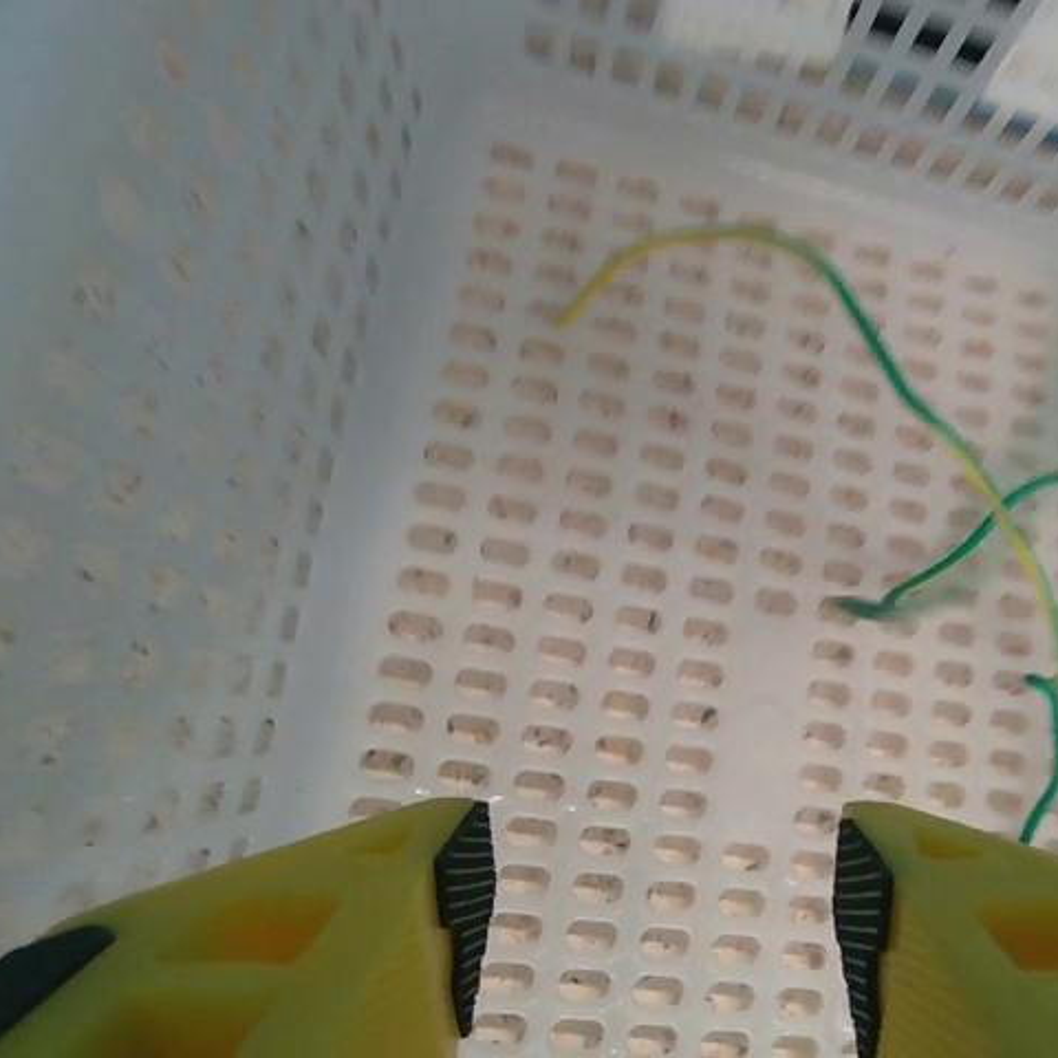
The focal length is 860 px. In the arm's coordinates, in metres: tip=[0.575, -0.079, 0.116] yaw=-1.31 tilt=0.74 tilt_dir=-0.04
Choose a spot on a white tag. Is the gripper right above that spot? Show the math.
White tag: pixel (803, 31)
Where the gripper would land: (546, 784)
Gap right in the picture ≈ 0.046 m
Gap up in the picture ≈ 0.162 m
Picture right, in the arm's axes = (cos(yaw), sin(yaw)) = (cos(-1.31), sin(-1.31)) = (0.258, -0.966)
Picture up, in the arm's axes = (-sin(yaw), cos(yaw)) = (0.966, 0.258)
Move = gap right × picture right + gap up × picture up = 0.046 × (0.258, -0.966) + 0.162 × (0.966, 0.258) = (0.168, -0.003) m
Goal = tip + move = (0.575, -0.079) + (0.168, -0.003) = (0.743, -0.082) m
Length of the move = √(0.168² + (-0.003)²) = 0.168 m
Lined up (within 0.02 m)? 0.168 ≥ 0.02, so no
